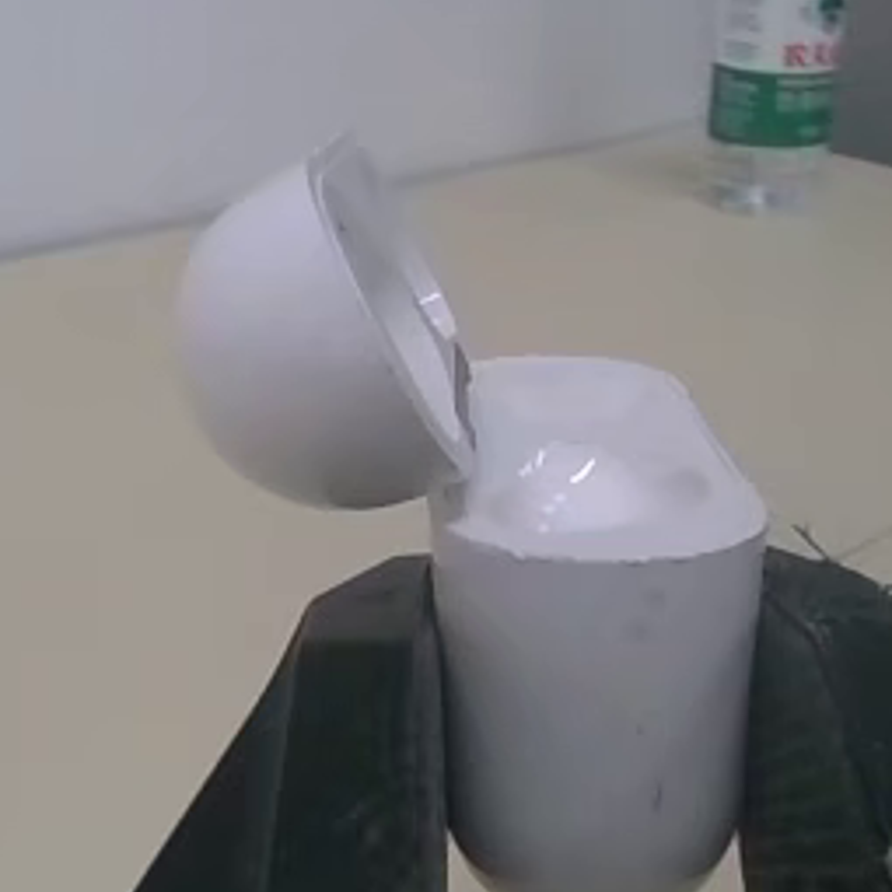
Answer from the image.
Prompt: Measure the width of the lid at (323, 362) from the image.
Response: 17 mm

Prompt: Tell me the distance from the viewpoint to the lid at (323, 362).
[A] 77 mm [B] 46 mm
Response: A

